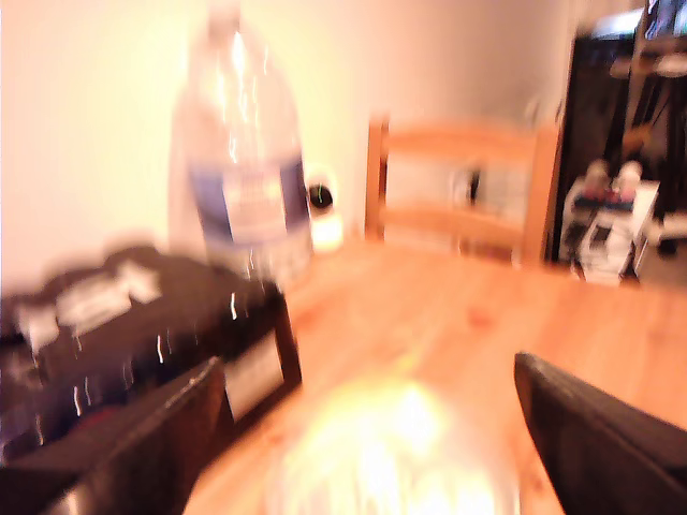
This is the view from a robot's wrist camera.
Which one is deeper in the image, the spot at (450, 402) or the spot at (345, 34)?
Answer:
The spot at (345, 34)
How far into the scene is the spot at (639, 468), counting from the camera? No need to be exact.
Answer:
0.08 m
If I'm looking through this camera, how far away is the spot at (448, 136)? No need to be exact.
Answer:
0.81 m
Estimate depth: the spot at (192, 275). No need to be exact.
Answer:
0.47 m
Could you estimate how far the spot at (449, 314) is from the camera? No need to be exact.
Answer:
0.58 m
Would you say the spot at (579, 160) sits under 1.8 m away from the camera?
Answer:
No
